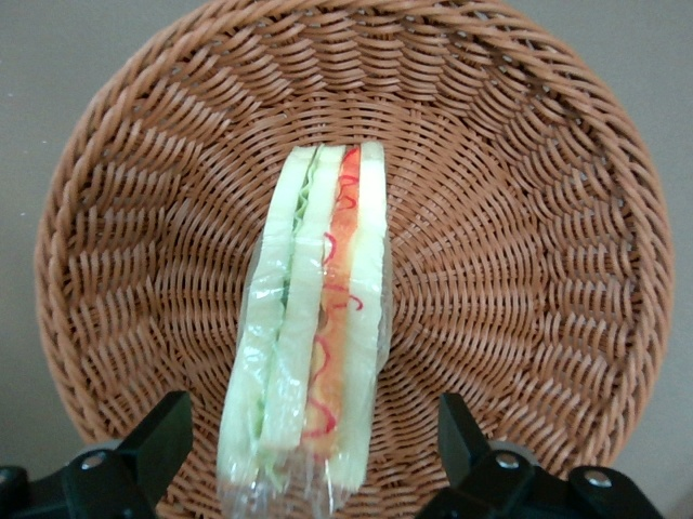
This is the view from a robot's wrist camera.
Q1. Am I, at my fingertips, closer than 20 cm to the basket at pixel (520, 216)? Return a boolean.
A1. True

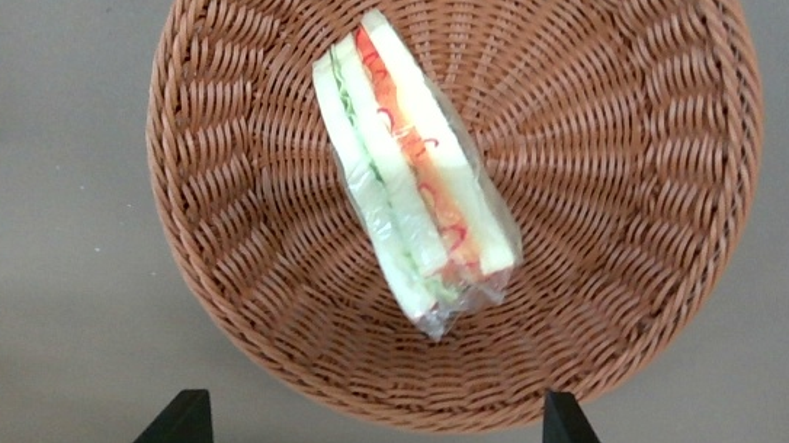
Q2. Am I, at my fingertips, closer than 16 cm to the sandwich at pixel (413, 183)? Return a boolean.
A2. True

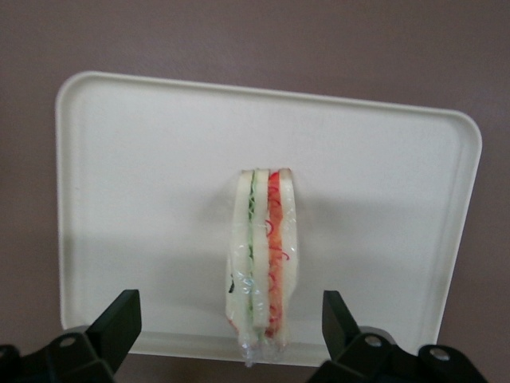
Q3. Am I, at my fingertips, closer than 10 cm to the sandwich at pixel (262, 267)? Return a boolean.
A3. True

